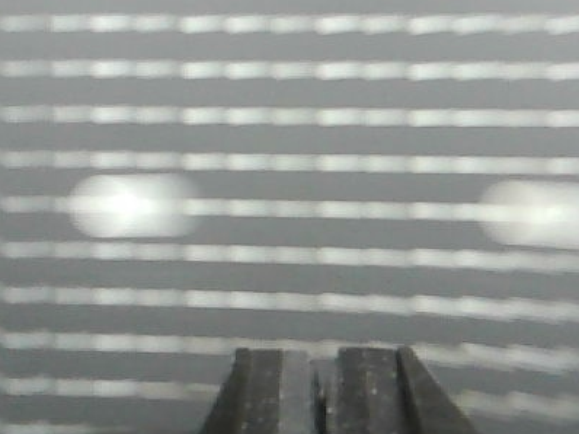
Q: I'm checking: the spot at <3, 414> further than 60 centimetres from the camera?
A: nope
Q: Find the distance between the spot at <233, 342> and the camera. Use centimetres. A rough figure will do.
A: about 26 centimetres
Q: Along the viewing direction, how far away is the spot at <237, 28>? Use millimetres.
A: about 252 millimetres
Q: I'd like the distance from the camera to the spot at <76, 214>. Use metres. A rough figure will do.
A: about 0.27 metres
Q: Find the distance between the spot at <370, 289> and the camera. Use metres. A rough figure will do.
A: about 0.25 metres
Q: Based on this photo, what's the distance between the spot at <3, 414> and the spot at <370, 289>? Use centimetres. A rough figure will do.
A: about 14 centimetres
